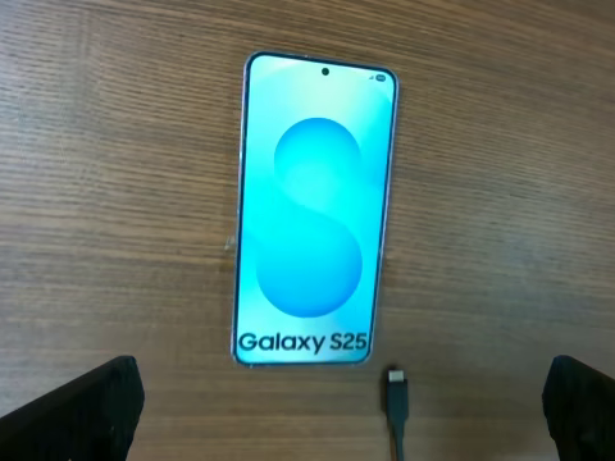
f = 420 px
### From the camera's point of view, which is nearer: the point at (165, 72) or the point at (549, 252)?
The point at (165, 72)

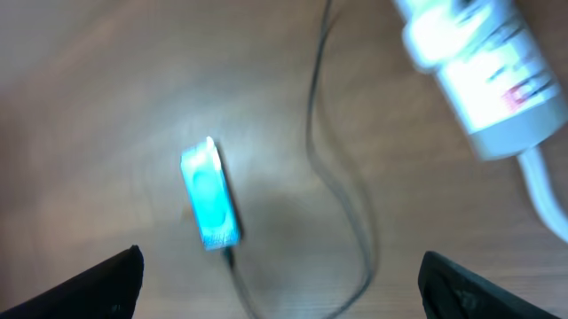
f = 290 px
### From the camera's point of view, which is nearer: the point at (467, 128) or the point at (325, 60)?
The point at (467, 128)

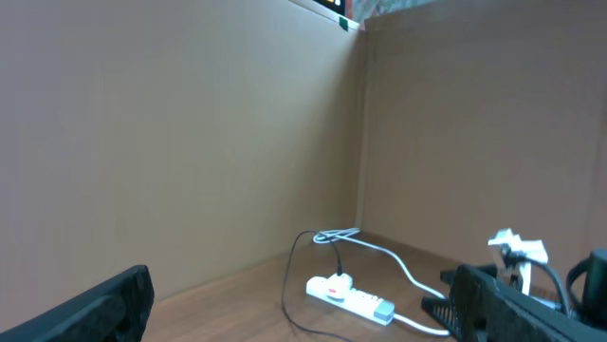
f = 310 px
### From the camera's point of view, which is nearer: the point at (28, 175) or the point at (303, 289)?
The point at (28, 175)

